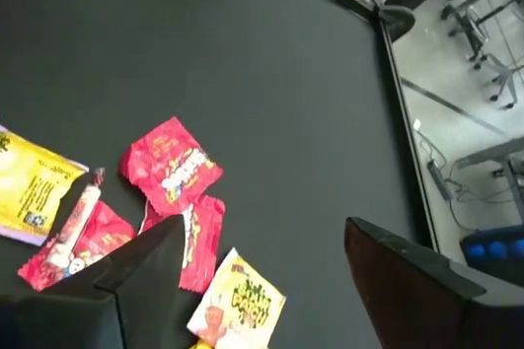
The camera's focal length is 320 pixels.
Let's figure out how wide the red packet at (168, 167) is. About 7.1 centimeters
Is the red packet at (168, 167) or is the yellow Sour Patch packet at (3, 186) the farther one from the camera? The red packet
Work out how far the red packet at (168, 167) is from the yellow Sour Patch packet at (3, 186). About 11.8 centimeters
